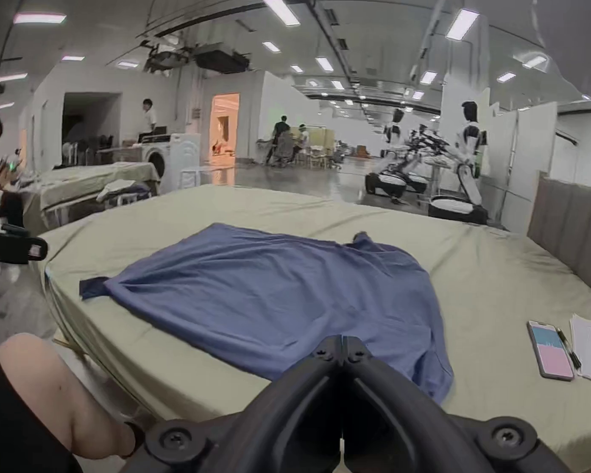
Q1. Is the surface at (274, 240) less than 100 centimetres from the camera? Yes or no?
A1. Yes

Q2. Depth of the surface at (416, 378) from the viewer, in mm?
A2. 257 millimetres

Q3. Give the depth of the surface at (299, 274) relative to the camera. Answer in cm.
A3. 49 centimetres

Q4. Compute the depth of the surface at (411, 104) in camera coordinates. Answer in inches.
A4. 274 inches

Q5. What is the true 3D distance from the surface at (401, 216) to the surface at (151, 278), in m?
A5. 1.02 metres

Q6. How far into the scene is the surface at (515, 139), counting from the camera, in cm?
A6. 223 centimetres

